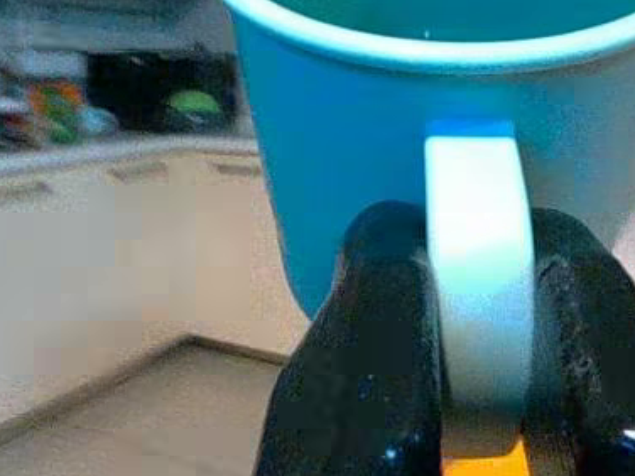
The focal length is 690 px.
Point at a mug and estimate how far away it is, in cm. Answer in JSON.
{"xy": [455, 21], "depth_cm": 15.7}
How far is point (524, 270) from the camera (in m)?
0.073
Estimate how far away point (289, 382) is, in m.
0.062
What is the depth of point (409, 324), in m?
0.063
